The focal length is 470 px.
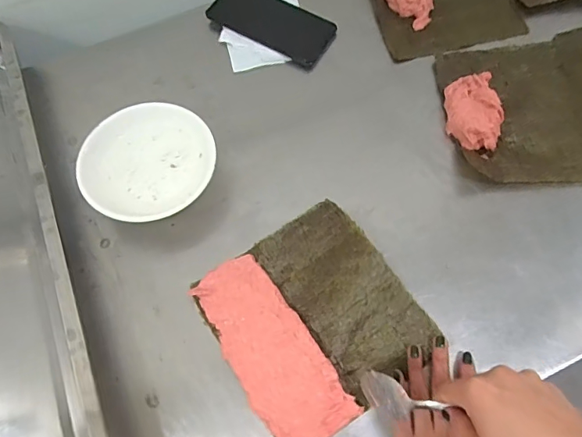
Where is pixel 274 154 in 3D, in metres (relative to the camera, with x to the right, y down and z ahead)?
(-0.019, -0.076, 0.560)

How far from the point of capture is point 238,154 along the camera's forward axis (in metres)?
0.563

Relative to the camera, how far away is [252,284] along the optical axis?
482 mm

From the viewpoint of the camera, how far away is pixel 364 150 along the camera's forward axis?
55.6 centimetres

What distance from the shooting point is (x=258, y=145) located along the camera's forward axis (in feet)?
1.864

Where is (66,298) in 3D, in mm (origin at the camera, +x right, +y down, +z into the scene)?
(-211, 75, 445)

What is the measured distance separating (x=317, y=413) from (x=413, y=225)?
0.722 ft

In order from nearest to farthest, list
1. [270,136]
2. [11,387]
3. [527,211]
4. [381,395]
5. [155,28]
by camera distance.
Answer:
[381,395], [11,387], [527,211], [270,136], [155,28]

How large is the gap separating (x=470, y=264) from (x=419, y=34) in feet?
1.039

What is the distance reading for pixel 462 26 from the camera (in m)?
0.616

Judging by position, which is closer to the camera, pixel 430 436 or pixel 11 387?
pixel 430 436

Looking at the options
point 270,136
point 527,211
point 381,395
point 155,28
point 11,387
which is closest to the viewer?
point 381,395

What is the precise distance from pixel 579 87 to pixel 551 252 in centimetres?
22.1

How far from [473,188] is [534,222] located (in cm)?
7.3

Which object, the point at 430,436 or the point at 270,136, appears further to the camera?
the point at 270,136

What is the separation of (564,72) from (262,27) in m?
0.390

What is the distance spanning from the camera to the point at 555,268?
48.6 centimetres

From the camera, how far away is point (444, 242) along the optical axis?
19.94 inches

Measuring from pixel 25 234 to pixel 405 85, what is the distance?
1.559 ft

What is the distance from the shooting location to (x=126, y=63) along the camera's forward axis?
2.059 ft

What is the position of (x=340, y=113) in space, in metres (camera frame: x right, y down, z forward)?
(0.062, -0.130, 0.578)

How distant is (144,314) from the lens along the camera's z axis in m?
0.483

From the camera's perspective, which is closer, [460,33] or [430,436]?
[430,436]
